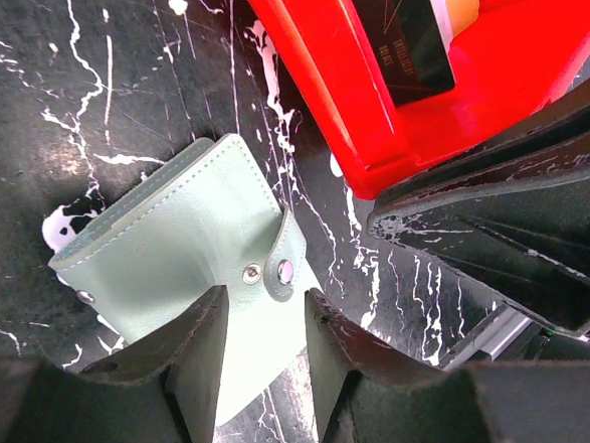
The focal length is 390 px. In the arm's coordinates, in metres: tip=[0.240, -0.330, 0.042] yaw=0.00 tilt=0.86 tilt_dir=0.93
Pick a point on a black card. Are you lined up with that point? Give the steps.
Black card: pixel (401, 26)
Where the gripper would land if lowered vertically: (263, 294)
Error right in the image: about 0.052 m
Error up in the image: about 0.101 m
Image right, in the arm's axes = (cos(yaw), sin(yaw)) = (cos(0.00), sin(0.00)) = (1.000, 0.000)
Image up, in the arm's axes = (-sin(yaw), cos(yaw)) = (0.000, 1.000)
Move = error right * image right + error up * image up = 0.052 * (1.000, 0.000) + 0.101 * (0.000, 1.000) = (0.052, 0.101) m
New position = tip + move = (0.240, -0.330) + (0.052, 0.101) = (0.292, -0.229) m
Distance to move = sqrt(0.052^2 + 0.101^2) = 0.114 m
Lined up (within 0.02 m)? 0.114 >= 0.02, so no
